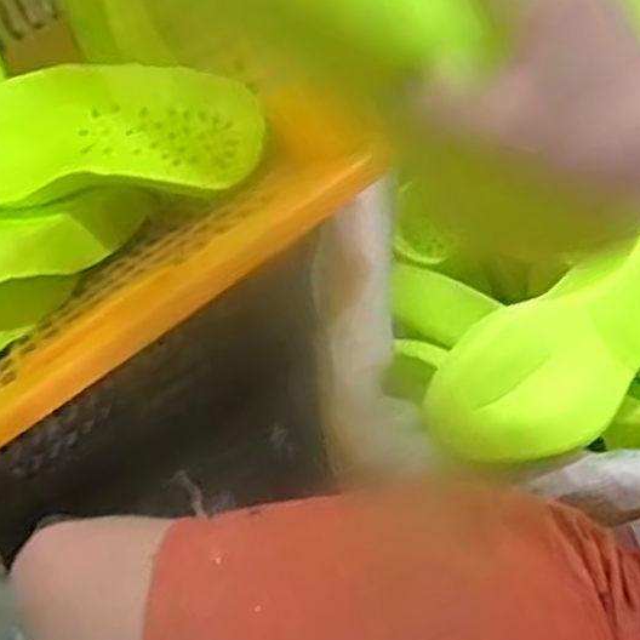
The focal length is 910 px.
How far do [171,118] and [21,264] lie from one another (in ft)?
0.57

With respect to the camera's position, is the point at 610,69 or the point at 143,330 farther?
the point at 143,330

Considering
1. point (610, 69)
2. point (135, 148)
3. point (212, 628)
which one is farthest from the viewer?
point (135, 148)

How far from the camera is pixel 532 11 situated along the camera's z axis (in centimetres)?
36.1

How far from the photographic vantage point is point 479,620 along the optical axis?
43.9 centimetres

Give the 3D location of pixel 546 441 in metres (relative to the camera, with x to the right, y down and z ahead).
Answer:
(0.167, 0.090, 0.665)

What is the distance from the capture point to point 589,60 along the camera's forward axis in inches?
14.16

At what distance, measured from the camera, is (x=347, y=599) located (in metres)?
0.44

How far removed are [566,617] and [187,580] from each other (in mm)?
190

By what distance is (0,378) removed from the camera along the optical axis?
62.2 centimetres

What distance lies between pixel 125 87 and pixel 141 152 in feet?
0.19

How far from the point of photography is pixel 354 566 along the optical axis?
1.505ft

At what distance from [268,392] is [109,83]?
1.326 ft

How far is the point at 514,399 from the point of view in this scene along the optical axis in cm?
66.2

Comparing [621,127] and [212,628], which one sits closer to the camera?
[621,127]

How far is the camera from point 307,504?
0.52 m

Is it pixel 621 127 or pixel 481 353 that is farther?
pixel 481 353

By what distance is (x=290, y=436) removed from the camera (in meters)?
1.06

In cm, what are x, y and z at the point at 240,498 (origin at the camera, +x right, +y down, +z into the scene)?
(-9.2, 21.0, 105.5)

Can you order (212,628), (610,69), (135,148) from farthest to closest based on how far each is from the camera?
1. (135,148)
2. (212,628)
3. (610,69)

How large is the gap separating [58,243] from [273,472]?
0.41 metres

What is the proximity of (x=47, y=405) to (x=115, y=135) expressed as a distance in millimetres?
290

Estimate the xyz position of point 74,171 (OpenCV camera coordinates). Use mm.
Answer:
(-203, -122, 775)
